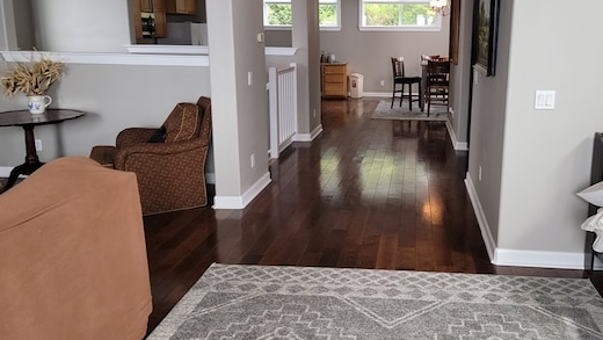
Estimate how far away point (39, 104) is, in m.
4.016
